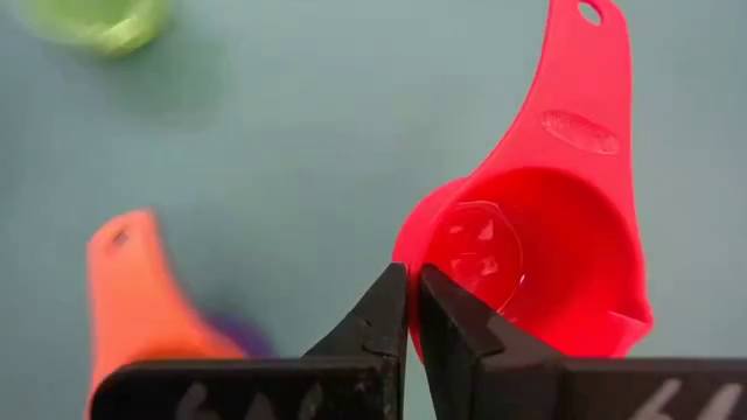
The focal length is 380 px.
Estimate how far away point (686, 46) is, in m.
0.253
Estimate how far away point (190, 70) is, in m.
0.224
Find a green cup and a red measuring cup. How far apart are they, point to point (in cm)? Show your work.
Green cup: pixel (112, 27), depth ≈ 19.4 cm
Red measuring cup: pixel (525, 228), depth ≈ 13.5 cm
Difference across the image ≈ 21.6 cm
Depth difference = 19.4 - 13.5 = 5.9 cm
Straight-line distance = sqrt(difference across the image^2 + depth difference^2) = sqrt(21.6^2 + 5.9^2) = 22.4 cm
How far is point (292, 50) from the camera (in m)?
0.229
